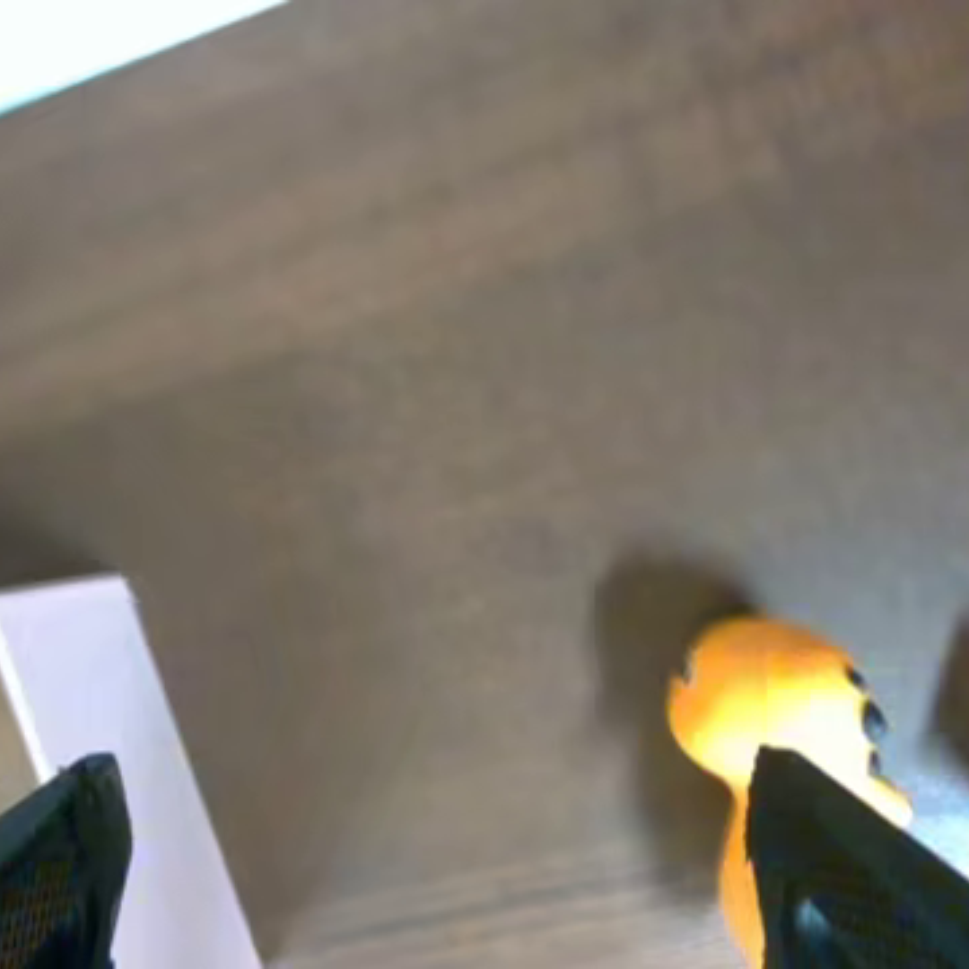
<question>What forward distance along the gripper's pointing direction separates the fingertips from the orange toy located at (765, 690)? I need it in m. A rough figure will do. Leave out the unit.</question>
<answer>0.17</answer>
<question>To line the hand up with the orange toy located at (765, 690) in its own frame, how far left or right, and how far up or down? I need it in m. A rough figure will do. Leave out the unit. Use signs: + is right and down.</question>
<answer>[0.12, 0.12]</answer>
